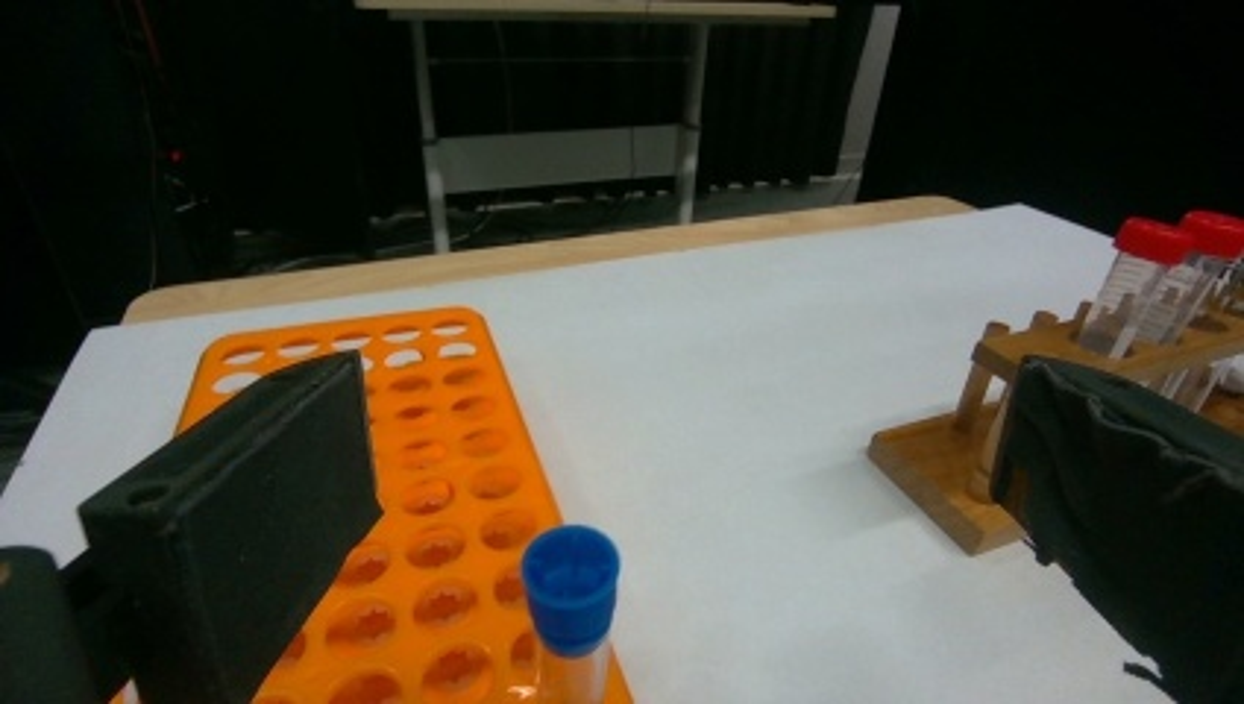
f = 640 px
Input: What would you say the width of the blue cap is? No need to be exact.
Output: 14 millimetres.
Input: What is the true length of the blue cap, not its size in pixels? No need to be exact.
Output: 22 millimetres.
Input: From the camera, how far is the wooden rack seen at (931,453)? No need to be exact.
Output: 295 millimetres.
